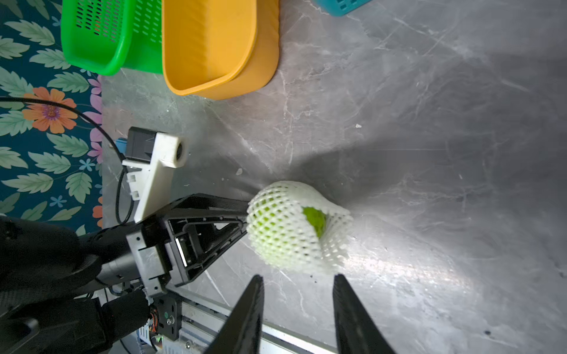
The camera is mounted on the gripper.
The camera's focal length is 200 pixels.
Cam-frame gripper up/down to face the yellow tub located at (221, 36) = up
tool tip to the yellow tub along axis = 0.301 metres
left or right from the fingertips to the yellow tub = left
